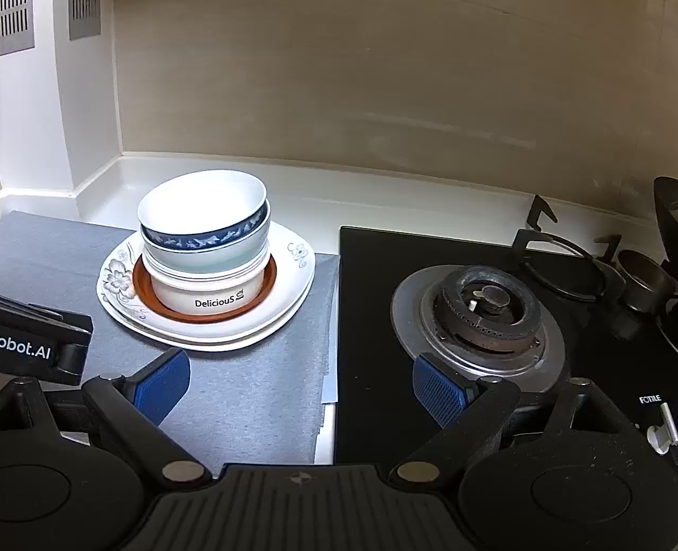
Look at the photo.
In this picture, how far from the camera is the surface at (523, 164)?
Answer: Around 57.6 cm.
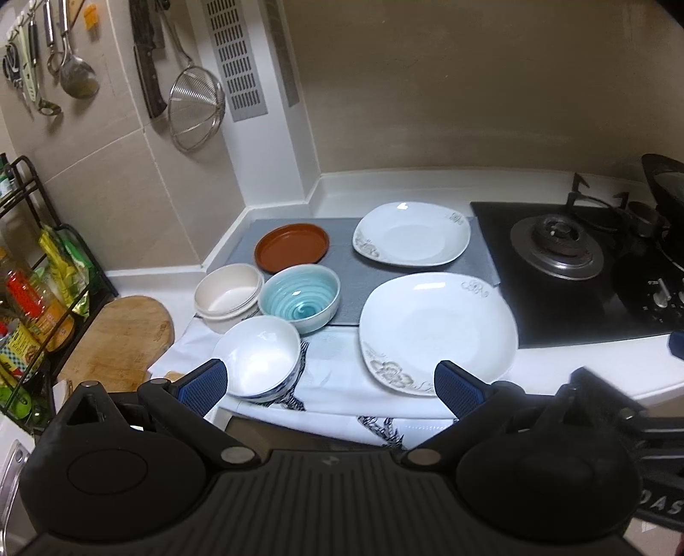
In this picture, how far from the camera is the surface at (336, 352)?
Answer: Around 42.5 cm.
